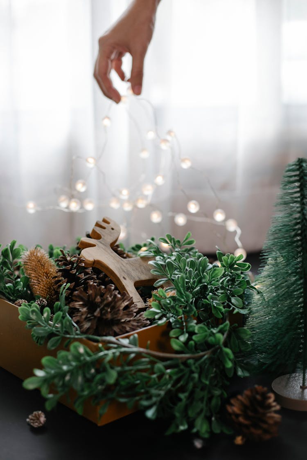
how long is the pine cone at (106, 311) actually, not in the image 2.7 in.
